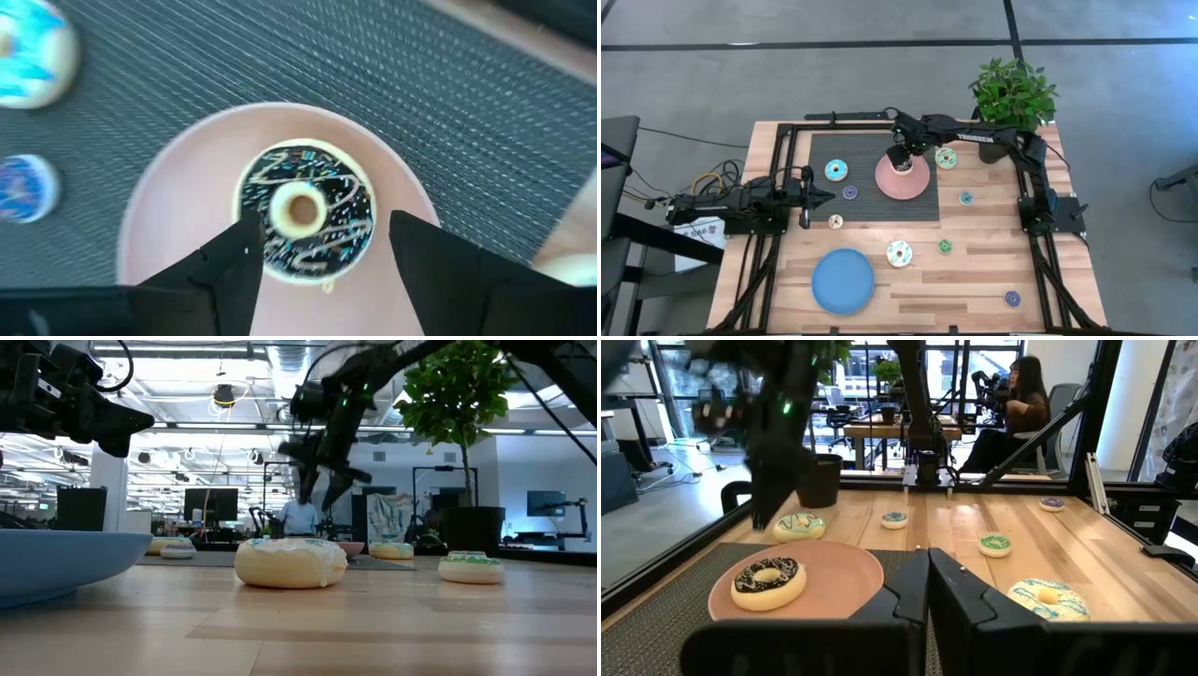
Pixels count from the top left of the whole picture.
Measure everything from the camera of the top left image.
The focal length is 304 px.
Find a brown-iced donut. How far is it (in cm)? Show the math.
Position in the image: (303, 210)
Endpoints: (270, 148), (345, 272)
Size in the image = sqrt((345 - 270)^2 + (272 - 148)^2) = 145 px
Physical size ≈ 7.7 cm
Distance from the camera = focal length * physical size / size in the image = 304 * 7.7 / 145 = 16.1 cm
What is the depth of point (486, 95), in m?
0.18
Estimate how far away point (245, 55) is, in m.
0.21
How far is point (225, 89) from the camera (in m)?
0.21
